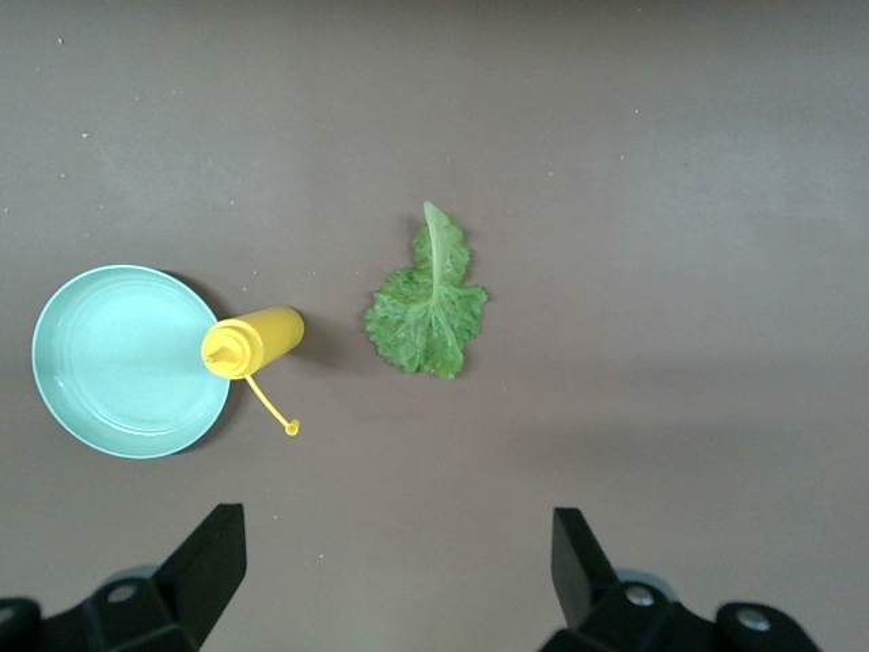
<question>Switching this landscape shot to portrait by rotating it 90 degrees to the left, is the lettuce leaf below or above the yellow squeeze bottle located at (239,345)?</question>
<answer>Above.</answer>
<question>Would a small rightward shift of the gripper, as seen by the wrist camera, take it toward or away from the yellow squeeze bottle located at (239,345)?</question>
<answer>Away from.</answer>
